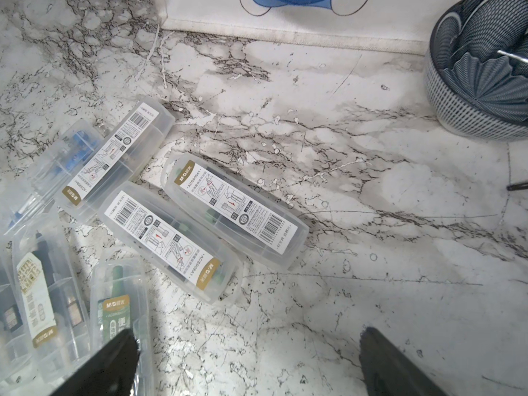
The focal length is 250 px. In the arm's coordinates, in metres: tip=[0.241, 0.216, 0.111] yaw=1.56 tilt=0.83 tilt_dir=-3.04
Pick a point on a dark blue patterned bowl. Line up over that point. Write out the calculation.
Dark blue patterned bowl: pixel (513, 58)
Where the gripper would land: (264, 327)
Offset right in the image ≈ 0.209 m
Offset up in the image ≈ 0.193 m
Image right, in the arm's axes = (cos(yaw), sin(yaw)) = (cos(1.56), sin(1.56)) = (0.011, 1.000)
Image up, in the arm's axes = (-sin(yaw), cos(yaw)) = (-1.000, 0.011)
Move = offset right × image right + offset up × image up = 0.209 × (0.011, 1.000) + 0.193 × (-1.000, 0.011) = (-0.191, 0.211) m
Goal = tip + move = (0.241, 0.216) + (-0.191, 0.211) = (0.050, 0.427) m
Distance to move = √((-0.191)² + 0.211²) = 0.285 m
Lined up to begin with (within 0.02 m)? 0.285 ≥ 0.02, so no
